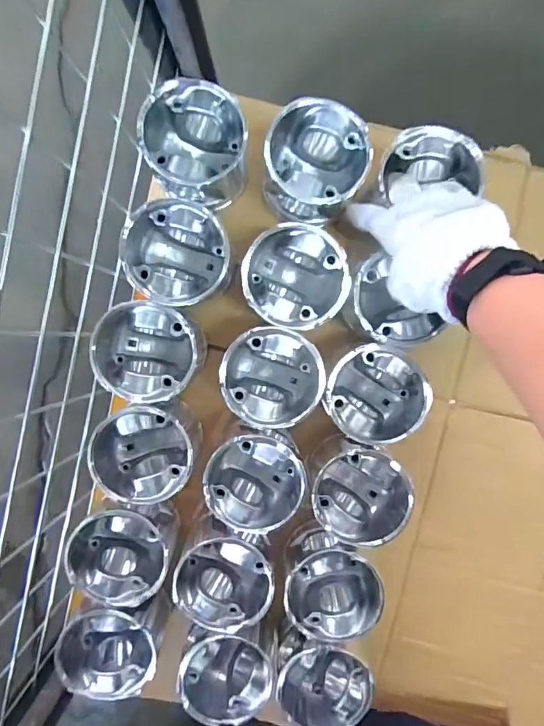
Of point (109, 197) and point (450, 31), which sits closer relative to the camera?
point (109, 197)

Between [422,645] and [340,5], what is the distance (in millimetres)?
993

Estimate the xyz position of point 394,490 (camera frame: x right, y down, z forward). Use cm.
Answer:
(12.4, 12.9, 46.2)

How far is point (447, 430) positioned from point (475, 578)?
0.177 meters

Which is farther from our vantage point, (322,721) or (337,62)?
(337,62)

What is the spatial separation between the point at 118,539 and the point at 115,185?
1.136ft

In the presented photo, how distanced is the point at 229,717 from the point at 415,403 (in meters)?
0.360

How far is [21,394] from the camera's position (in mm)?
326

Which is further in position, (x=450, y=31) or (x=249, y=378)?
(x=450, y=31)

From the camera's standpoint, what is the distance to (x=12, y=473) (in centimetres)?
33.7

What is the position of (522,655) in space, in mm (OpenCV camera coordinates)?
(290, 337, 526)

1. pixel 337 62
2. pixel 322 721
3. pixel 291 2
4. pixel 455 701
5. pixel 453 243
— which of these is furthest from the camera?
pixel 337 62

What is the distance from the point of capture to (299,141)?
43.2cm

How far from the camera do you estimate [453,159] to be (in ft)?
1.365

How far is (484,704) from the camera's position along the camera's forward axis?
529 millimetres

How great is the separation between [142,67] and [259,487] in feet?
1.341

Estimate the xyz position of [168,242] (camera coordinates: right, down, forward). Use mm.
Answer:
(-100, -116, 438)

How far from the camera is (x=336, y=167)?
0.448m

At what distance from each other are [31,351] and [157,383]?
0.397 feet

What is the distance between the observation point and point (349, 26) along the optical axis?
82.1cm

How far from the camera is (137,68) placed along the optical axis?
0.393 metres

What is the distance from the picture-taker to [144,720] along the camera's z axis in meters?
0.892

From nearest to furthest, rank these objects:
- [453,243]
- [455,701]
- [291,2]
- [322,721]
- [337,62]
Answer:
[453,243]
[322,721]
[455,701]
[291,2]
[337,62]
